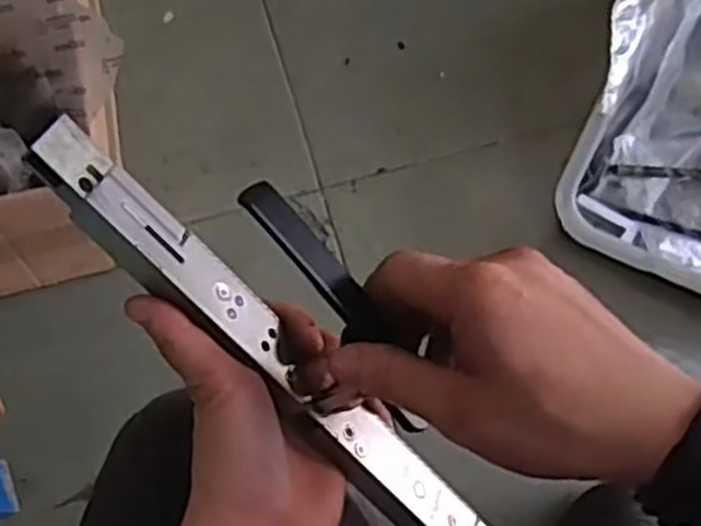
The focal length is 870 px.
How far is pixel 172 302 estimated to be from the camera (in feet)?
1.296

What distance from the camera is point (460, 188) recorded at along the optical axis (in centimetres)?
86.3

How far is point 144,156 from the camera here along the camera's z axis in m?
0.842

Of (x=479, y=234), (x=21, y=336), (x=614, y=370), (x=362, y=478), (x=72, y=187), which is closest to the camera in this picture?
(x=614, y=370)

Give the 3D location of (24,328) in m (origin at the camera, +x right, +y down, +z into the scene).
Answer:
(-0.297, 0.059, 0.761)

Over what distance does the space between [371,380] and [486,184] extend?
52.0 centimetres

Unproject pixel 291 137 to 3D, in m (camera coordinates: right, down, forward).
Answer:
(-0.060, -0.123, 0.868)

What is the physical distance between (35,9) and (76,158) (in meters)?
0.314

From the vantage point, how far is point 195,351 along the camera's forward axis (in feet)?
1.279

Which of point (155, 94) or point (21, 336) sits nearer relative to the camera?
point (21, 336)

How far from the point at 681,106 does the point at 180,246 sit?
623mm

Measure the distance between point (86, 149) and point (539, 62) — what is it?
2.031 feet

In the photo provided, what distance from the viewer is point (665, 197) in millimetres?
870

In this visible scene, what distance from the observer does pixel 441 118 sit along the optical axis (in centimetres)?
88.9

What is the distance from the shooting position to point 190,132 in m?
0.859

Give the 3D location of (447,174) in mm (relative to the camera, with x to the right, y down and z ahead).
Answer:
(90, -84, 870)

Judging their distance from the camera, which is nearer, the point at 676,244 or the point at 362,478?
the point at 362,478

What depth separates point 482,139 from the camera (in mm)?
882

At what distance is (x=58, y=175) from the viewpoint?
1.222 ft

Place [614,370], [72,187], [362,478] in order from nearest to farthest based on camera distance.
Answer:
[614,370] → [72,187] → [362,478]

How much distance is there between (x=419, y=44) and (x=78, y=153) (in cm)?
58.5
